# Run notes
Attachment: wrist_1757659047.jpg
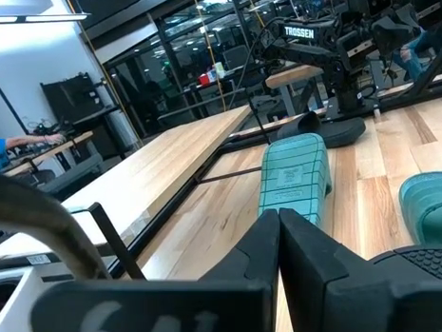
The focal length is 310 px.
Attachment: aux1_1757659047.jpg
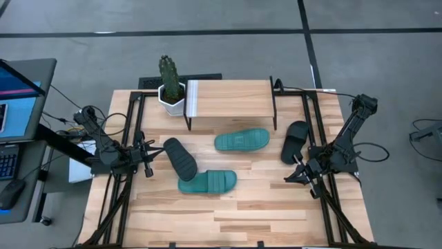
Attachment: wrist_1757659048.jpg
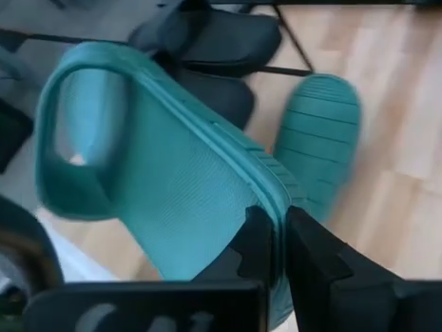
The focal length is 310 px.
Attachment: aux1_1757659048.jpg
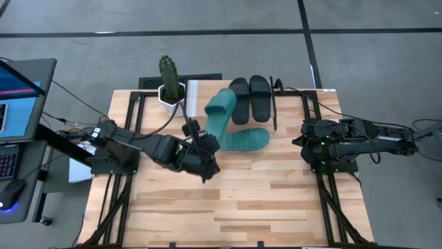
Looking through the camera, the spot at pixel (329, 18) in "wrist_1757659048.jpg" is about 0.54 m away.
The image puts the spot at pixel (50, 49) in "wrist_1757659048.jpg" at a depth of 3.13 m.
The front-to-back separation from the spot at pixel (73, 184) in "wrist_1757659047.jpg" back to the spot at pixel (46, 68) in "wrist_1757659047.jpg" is 0.62 m.
